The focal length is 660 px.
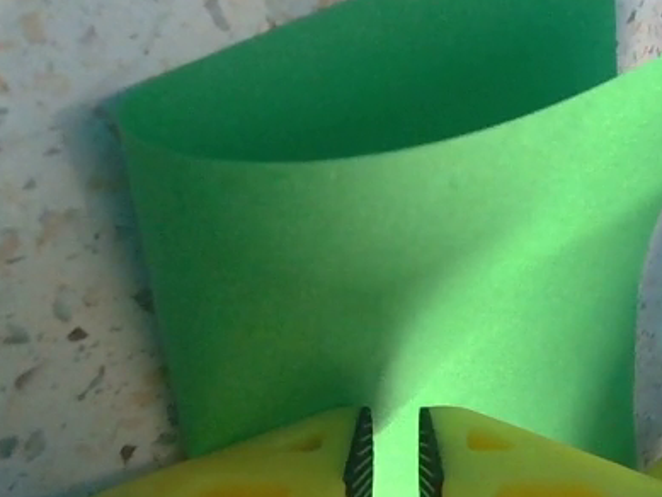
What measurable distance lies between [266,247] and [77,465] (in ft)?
0.096

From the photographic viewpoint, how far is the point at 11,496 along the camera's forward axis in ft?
0.223

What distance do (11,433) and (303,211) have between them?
0.121ft

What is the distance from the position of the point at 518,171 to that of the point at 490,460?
0.165ft

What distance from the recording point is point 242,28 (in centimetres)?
6.9

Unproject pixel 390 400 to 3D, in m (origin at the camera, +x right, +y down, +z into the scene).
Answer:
(0.009, 0.022, 0.100)

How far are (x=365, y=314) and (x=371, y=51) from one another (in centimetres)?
3.5

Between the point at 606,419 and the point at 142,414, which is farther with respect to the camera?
the point at 606,419

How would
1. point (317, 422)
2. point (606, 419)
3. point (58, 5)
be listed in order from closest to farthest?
1. point (58, 5)
2. point (317, 422)
3. point (606, 419)

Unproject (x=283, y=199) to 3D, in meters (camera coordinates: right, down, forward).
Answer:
(-0.005, -0.006, 0.077)

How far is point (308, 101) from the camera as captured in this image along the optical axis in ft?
0.249

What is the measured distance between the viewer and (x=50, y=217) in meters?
0.063

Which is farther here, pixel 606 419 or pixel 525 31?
pixel 606 419

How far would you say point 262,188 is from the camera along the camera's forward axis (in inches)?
2.92

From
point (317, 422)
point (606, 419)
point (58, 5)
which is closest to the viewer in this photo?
point (58, 5)

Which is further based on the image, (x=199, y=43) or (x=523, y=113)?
(x=523, y=113)

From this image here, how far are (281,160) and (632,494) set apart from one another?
0.167 ft

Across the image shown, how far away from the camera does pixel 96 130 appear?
0.206 feet

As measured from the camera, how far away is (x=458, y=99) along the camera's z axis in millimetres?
92

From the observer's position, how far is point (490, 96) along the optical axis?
0.096 meters

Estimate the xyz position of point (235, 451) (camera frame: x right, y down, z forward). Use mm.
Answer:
(-10, 22, 77)

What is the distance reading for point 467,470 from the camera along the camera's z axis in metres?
0.071

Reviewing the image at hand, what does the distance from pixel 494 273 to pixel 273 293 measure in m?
0.044
